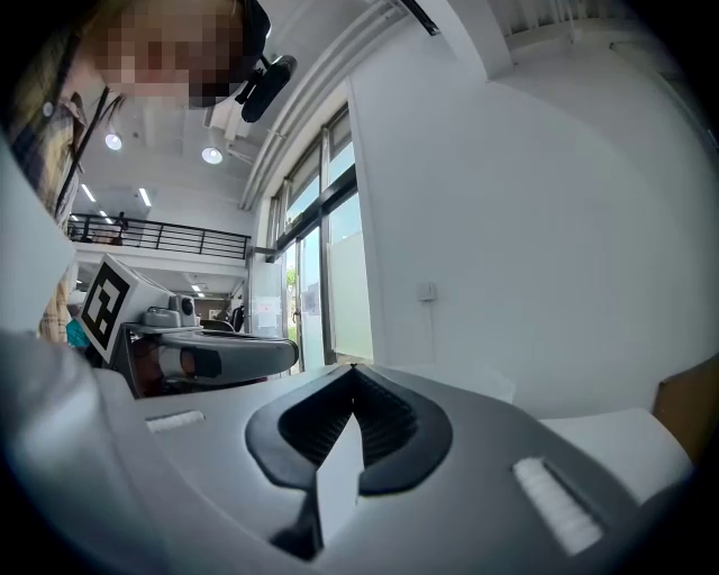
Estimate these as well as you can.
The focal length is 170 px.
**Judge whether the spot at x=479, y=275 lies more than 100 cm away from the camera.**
no

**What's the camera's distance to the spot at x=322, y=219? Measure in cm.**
Looks like 207 cm.

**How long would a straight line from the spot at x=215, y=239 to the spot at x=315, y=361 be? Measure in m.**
It's about 4.39 m.

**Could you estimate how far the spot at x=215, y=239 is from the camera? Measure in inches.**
Approximately 151 in.

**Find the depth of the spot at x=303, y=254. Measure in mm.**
Its depth is about 2481 mm.

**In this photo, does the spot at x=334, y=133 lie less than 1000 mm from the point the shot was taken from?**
no

